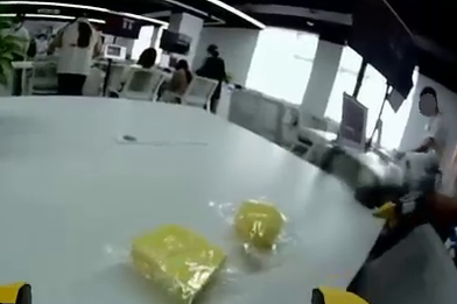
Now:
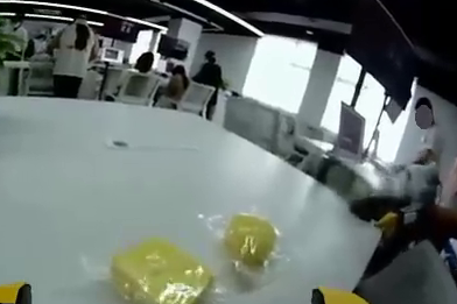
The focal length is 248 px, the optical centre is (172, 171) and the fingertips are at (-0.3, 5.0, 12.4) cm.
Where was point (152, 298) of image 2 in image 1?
[170, 277]
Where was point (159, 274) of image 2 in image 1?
[175, 255]
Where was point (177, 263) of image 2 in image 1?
[192, 245]
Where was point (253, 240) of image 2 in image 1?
[261, 225]
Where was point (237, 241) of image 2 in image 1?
[246, 226]
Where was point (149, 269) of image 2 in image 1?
[166, 251]
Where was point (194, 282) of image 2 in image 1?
[207, 262]
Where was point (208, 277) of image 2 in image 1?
[220, 258]
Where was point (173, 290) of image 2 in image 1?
[190, 268]
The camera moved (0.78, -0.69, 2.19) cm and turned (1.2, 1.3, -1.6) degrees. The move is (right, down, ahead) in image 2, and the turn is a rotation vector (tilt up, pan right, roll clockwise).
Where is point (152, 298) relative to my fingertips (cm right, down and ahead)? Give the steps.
Match in image 1: (170, 277)
Lens distortion: too large to triangulate
Estimated depth ~ 19.9 cm
Right of the camera ~ -1.8 cm
Down from the camera ~ 11.3 cm
Offset = (right, down, depth) - fingertips = (-1.8, 11.3, 19.9) - (-0.3, 5.0, 12.4) = (-1.5, 6.3, 7.5) cm
Would the fingertips close on that exact spot? no
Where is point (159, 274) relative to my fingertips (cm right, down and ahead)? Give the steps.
Match in image 1: (175, 255)
Lens distortion: too large to triangulate
Estimated depth ~ 22.5 cm
Right of the camera ~ -1.3 cm
Down from the camera ~ 10.0 cm
Offset = (right, down, depth) - fingertips = (-1.3, 10.0, 22.5) - (-0.3, 5.0, 12.4) = (-1.0, 5.0, 10.1) cm
Would the fingertips close on that exact spot? no
